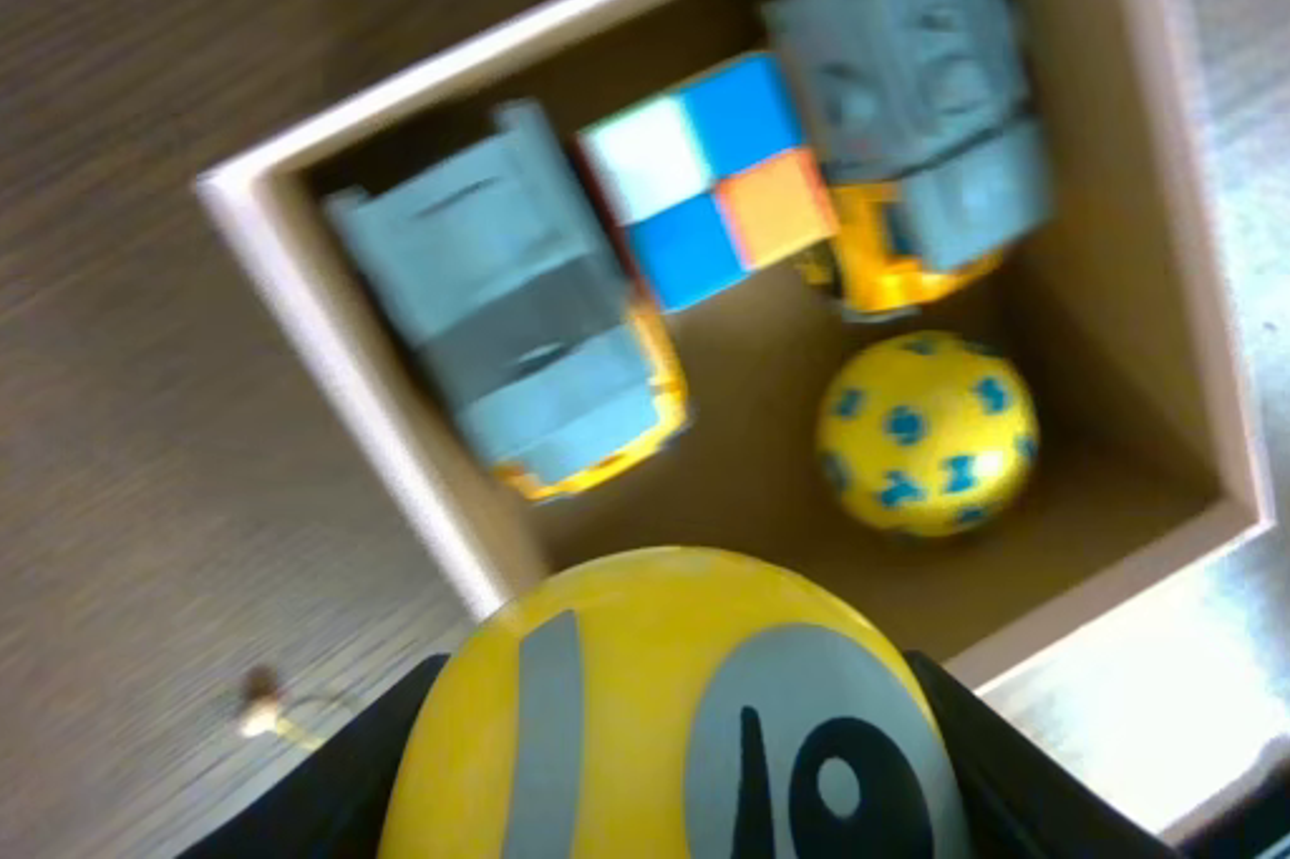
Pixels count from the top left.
Prompt: Which side of the yellow toy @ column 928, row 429 would you tap to send it away from the middle of the picture, left or right?
Response: left

Prompt: If the box @ column 1102, row 308 slid sideways at a constant speed, which way, left or right, would get it out of the photo later?
Response: left

Prompt: For someone standing behind the camera and looking the same way, is the box @ column 1102, row 308 to their left or right?
Response: right

